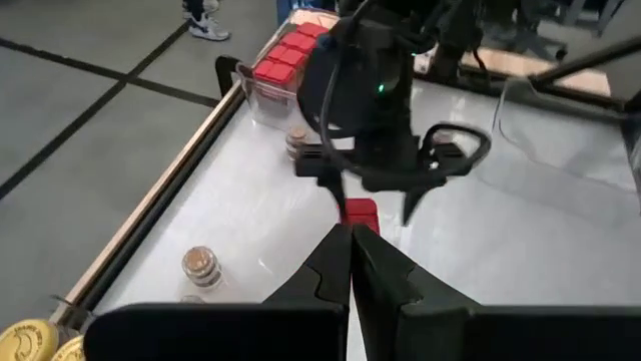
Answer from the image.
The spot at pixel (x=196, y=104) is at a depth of 1.87 m.
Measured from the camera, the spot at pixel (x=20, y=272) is 1.28 m away.
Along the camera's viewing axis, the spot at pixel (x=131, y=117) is 1.79 m out.
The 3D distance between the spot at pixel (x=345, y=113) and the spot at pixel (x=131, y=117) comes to 1.91 m.
